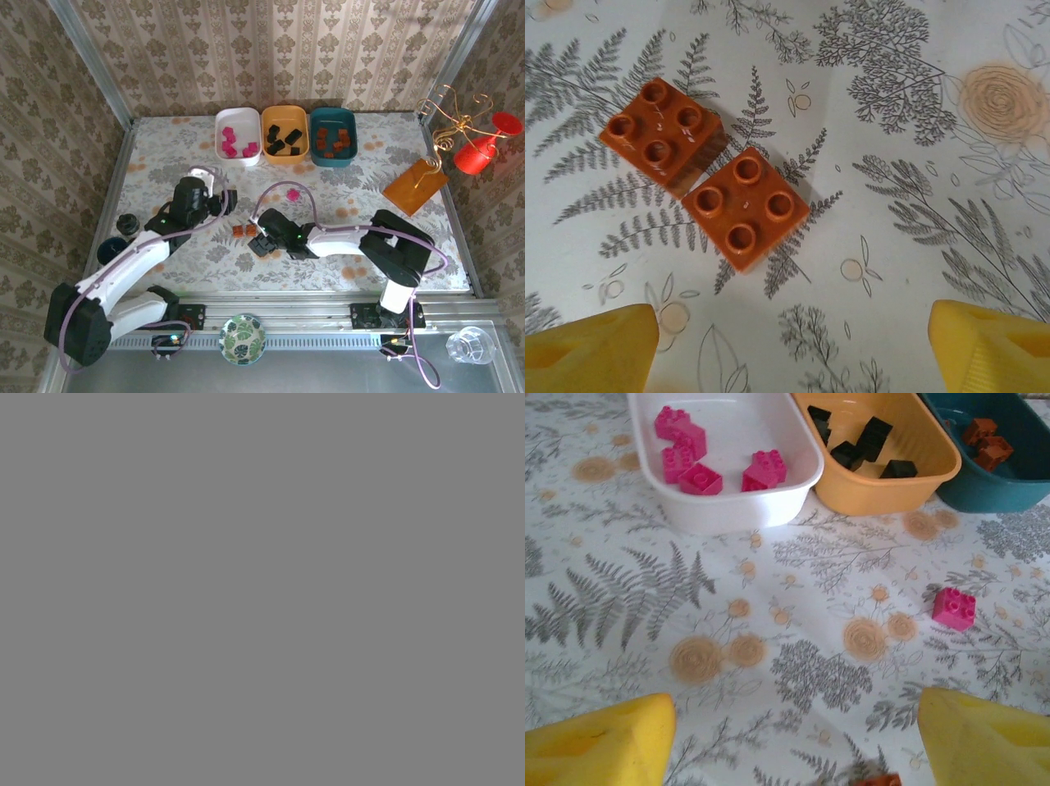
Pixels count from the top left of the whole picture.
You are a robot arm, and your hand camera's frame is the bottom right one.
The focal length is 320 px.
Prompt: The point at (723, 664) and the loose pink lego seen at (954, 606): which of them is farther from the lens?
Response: the loose pink lego seen at (954, 606)

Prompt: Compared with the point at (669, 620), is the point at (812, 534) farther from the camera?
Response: yep

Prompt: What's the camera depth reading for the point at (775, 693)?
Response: approx. 25.3 cm

